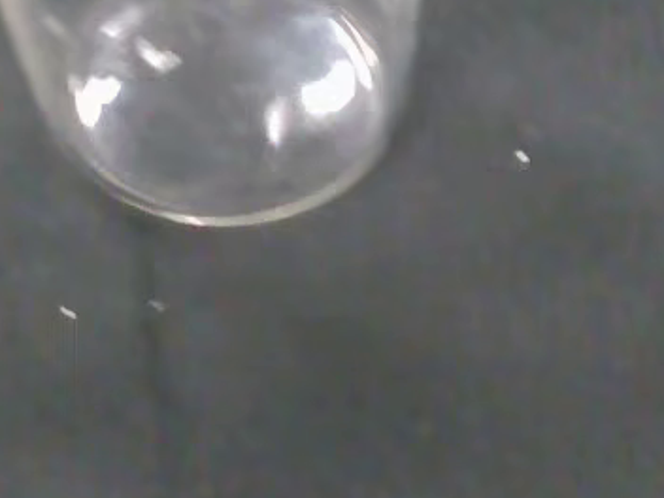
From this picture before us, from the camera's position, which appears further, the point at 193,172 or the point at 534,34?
the point at 534,34

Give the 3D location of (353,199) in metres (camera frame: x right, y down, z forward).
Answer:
(0.004, -0.008, 0.194)

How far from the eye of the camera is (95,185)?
0.640 feet

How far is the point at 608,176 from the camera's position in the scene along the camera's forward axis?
197mm

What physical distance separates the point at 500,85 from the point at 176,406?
0.083 metres

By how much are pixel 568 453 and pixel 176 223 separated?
0.073 metres

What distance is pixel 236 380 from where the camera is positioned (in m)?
0.177

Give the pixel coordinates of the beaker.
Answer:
[212,49]

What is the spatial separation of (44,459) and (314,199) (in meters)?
0.060

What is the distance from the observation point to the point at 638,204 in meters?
0.195

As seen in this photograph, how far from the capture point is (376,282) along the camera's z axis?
18.6 cm

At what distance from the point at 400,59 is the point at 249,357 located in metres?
0.057

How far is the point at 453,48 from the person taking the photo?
212 mm

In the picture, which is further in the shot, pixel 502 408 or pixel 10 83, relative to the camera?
pixel 10 83

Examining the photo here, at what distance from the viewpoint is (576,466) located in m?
0.170

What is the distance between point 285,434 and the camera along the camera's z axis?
172mm

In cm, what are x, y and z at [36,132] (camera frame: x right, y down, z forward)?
(-5.1, -2.0, 20.0)
